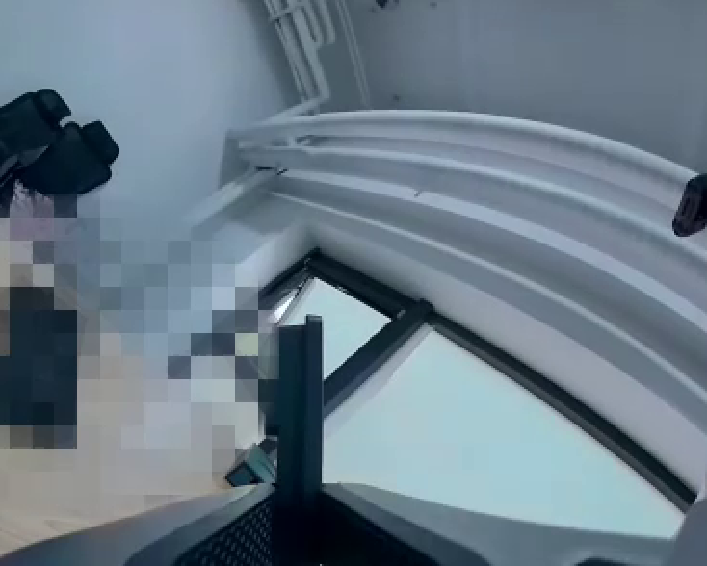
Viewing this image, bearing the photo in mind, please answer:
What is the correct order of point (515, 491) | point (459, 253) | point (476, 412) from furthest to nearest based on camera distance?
point (459, 253), point (476, 412), point (515, 491)

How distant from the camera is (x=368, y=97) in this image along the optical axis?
253.3 cm

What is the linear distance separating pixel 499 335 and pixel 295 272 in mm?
1288

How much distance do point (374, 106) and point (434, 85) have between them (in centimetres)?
64.6

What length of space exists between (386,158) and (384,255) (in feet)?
1.533

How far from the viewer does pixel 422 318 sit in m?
1.431

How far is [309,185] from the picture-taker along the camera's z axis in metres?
2.095

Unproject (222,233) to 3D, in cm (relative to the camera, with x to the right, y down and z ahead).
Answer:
(-99.2, -40.9, 213.4)

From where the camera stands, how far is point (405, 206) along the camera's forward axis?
62.32 inches

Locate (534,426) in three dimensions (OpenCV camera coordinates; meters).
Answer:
(0.766, 0.546, 1.037)

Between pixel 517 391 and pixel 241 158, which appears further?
pixel 241 158

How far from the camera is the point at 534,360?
3.735 feet

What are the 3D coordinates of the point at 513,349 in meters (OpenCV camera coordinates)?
(0.704, 0.264, 1.206)

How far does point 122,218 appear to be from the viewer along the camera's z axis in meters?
1.936

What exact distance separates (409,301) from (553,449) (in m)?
0.955

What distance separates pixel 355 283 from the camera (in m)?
1.742

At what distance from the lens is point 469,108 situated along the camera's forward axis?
2131mm

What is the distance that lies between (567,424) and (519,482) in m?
0.320

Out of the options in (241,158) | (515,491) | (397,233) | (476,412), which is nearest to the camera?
(515,491)

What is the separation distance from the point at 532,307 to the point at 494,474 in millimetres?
657

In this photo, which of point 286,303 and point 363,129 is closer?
point 363,129

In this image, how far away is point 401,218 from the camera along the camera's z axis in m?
1.638

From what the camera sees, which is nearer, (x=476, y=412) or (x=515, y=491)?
(x=515, y=491)
